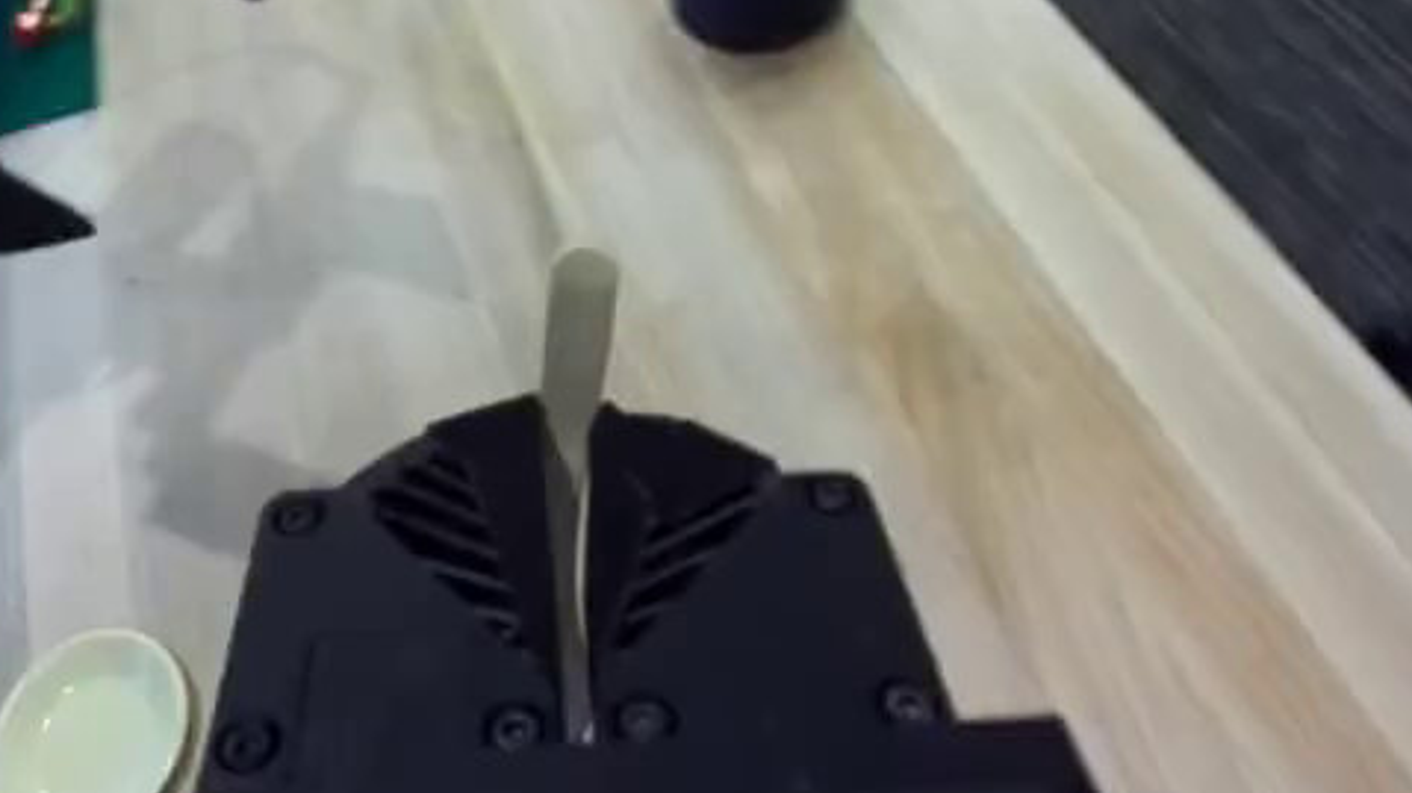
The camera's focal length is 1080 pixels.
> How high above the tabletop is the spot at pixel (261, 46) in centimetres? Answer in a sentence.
Its height is 0.0 centimeters.
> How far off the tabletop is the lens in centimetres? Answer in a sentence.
It's 41.0 centimeters up.
